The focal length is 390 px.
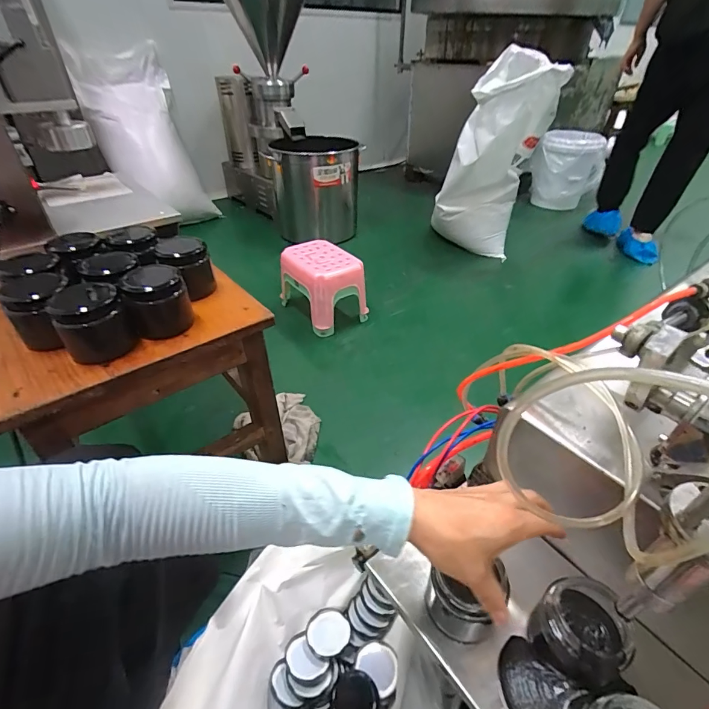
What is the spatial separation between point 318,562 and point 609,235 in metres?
1.847

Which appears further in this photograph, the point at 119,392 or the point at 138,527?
the point at 119,392

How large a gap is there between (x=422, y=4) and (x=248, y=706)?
7.421ft

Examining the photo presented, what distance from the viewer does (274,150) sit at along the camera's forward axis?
1513 millimetres

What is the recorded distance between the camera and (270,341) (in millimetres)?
1189

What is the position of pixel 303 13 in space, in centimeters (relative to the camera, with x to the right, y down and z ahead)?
(-17.5, -117.3, 134.2)

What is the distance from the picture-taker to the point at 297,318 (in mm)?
1389

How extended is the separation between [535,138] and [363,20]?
3.416ft

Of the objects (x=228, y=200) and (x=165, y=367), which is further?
(x=228, y=200)

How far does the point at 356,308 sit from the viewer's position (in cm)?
129.9

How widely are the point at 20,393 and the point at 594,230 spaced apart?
2.121 metres

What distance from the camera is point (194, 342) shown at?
0.451m

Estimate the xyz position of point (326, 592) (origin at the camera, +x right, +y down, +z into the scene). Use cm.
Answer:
(-4.4, 37.3, 61.1)

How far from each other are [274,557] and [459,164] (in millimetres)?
1383

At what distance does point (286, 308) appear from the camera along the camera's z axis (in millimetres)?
1385

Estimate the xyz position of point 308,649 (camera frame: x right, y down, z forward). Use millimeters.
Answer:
(-66, 422, 558)

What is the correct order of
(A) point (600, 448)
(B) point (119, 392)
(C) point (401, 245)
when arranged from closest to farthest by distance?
1. (A) point (600, 448)
2. (B) point (119, 392)
3. (C) point (401, 245)

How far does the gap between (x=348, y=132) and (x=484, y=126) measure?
1.212 m

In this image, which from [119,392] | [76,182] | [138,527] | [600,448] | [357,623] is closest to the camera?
[138,527]

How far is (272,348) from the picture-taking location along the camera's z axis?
1.188 meters

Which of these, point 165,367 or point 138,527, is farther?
point 165,367

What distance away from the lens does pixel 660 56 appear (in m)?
1.309

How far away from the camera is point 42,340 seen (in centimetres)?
42.5
